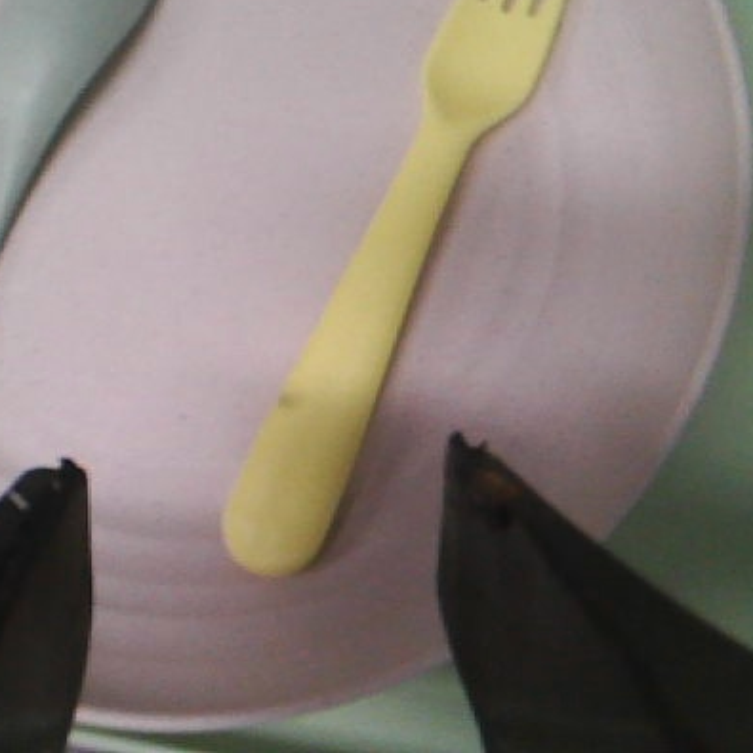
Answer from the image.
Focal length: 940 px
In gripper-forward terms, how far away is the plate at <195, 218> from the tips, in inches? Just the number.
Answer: 4.6
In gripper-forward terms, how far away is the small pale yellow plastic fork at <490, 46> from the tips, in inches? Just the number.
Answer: 4.9
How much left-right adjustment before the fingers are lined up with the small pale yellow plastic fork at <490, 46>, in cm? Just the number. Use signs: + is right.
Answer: +5.3
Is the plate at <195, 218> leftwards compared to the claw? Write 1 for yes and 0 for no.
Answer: 1
